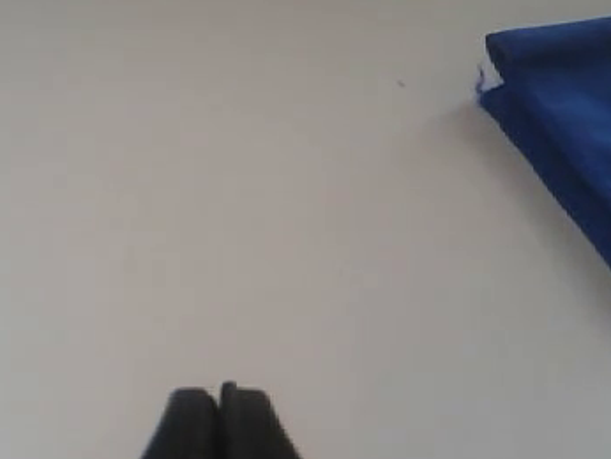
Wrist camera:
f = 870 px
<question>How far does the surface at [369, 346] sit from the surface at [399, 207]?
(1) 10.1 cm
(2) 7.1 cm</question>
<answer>2</answer>
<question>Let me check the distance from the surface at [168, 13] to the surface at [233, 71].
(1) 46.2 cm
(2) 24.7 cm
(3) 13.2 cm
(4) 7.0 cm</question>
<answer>4</answer>
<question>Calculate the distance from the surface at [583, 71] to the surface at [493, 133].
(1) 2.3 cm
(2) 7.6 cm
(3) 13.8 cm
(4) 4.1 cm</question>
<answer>4</answer>
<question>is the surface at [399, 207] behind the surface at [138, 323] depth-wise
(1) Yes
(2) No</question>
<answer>1</answer>
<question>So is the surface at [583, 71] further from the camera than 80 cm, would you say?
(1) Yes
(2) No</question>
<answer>2</answer>
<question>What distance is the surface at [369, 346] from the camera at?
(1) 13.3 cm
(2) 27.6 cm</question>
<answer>2</answer>
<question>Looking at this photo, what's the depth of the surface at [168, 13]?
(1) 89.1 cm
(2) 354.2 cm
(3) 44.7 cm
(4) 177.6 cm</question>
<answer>3</answer>
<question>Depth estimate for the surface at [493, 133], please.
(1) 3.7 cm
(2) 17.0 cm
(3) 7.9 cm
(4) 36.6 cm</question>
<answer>4</answer>
